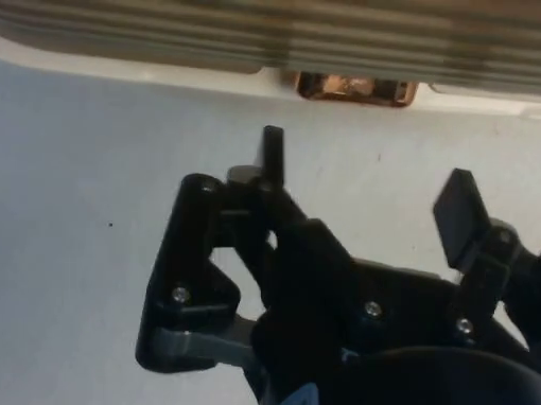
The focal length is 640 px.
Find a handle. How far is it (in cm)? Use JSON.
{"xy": [355, 88], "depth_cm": 37.3}
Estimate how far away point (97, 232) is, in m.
0.408
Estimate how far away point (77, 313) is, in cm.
43.4
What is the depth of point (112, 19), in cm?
21.8
